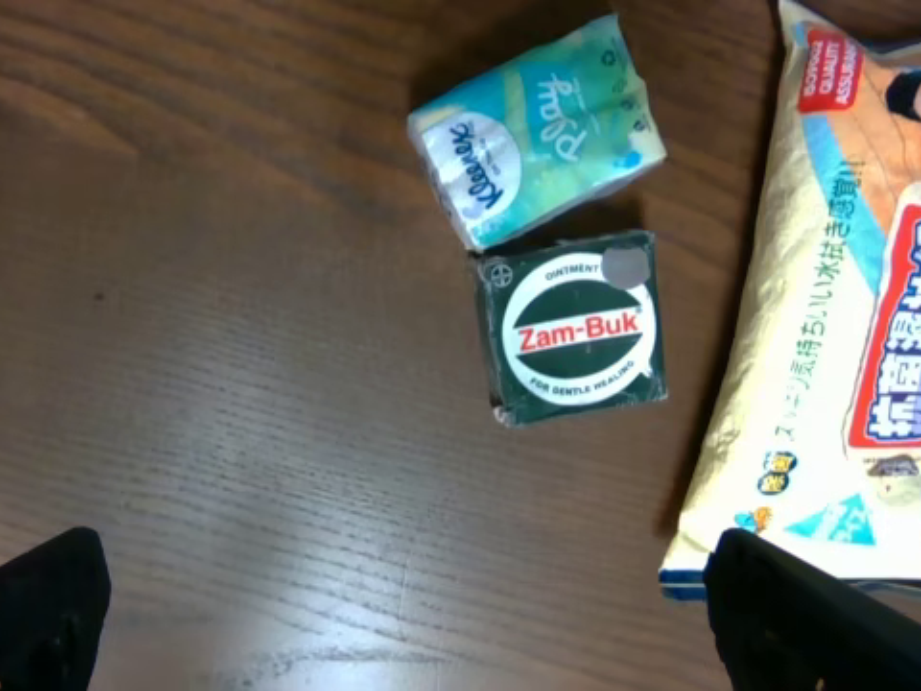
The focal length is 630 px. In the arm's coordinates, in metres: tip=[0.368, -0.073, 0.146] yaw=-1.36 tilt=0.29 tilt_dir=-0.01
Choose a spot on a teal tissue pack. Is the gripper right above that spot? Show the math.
Teal tissue pack: at (536, 137)
Spot straight below the gripper: (375, 363)
Offset right in the image ~ 0.051 m
Offset up in the image ~ 0.082 m
Image right, in the arm's axes = (cos(yaw), sin(yaw)) = (cos(-1.36), sin(-1.36)) = (0.209, -0.978)
Image up, in the arm's axes = (-sin(yaw), cos(yaw)) = (0.978, 0.209)
Move = offset right * image right + offset up * image up = 0.051 * (0.209, -0.978) + 0.082 * (0.978, 0.209) = (0.091, -0.033) m
New position = tip + move = (0.368, -0.073) + (0.091, -0.033) = (0.459, -0.106) m
Length of the move = sqrt(0.091**2 + (-0.033)**2) = 0.097 m
Lined up (within 0.02 m)? 0.097 >= 0.02, so no
